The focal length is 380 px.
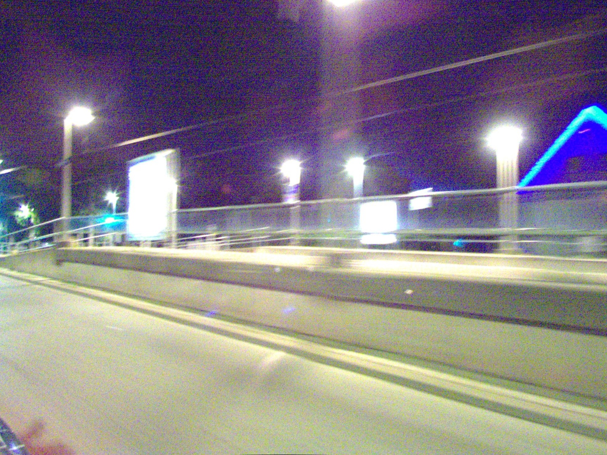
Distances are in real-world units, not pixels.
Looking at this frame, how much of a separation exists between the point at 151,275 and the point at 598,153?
34.0 meters

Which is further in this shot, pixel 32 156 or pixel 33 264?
pixel 32 156

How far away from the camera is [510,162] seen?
46.3 feet

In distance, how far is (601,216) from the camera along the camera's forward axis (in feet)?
92.4

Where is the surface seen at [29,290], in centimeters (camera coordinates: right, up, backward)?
(-705, -158, -941)

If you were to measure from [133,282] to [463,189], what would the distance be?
7.11 meters

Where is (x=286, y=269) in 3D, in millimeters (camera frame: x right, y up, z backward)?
(-251, -586, -5391)

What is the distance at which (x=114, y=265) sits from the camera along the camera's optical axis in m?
8.87

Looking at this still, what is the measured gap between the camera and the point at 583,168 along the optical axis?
30.2 meters

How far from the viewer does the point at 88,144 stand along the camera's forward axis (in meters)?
52.1

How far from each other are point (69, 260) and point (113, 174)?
4242 cm

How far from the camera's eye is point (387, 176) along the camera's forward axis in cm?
4261

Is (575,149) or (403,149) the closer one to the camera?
(403,149)

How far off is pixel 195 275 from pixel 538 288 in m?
5.28

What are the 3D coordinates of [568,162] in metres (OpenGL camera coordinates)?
(20.86, 5.00, -30.87)

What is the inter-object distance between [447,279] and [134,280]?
6.74 meters

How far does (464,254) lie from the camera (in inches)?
488

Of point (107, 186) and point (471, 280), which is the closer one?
point (471, 280)

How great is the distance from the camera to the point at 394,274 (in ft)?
14.3

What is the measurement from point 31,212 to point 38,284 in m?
62.9

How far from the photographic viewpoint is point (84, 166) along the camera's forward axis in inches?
1867

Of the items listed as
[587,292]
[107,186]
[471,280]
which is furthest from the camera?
[107,186]

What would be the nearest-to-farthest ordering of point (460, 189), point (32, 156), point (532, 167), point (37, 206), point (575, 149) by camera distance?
point (460, 189)
point (575, 149)
point (532, 167)
point (37, 206)
point (32, 156)
